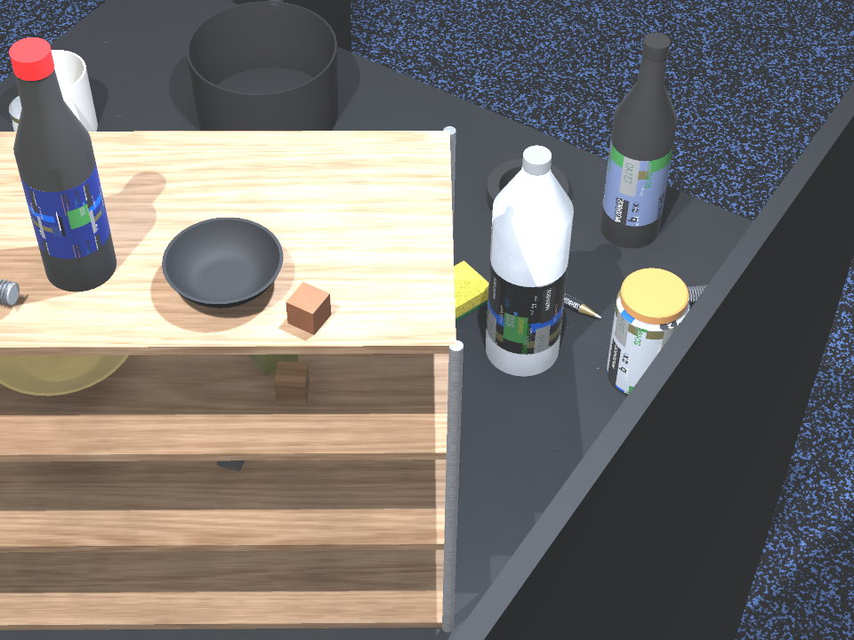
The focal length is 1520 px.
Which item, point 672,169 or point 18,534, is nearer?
point 18,534

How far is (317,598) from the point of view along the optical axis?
1.58 m

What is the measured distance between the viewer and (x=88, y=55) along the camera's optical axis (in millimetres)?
2192

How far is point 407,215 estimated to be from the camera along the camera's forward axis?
1.34 m

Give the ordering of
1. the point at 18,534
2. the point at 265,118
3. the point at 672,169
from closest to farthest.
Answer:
1. the point at 18,534
2. the point at 265,118
3. the point at 672,169

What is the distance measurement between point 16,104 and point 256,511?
0.72 meters

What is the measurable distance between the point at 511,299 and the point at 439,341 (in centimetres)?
47.1

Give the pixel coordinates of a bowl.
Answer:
(222, 261)

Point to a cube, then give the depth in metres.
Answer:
(292,383), 1.363 metres

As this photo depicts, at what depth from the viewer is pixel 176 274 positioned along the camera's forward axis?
126.9 centimetres

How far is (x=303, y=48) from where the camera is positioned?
2130mm

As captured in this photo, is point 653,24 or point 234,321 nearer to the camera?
point 234,321

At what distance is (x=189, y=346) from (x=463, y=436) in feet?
1.85

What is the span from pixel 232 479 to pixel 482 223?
0.60 m

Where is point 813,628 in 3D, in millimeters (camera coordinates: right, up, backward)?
(672, -537, -2644)

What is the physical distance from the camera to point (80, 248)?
4.069ft

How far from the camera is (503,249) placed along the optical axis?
1656 mm

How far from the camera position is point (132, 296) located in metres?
1.27

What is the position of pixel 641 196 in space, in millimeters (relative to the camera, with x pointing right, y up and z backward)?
(264, 153, -1870)
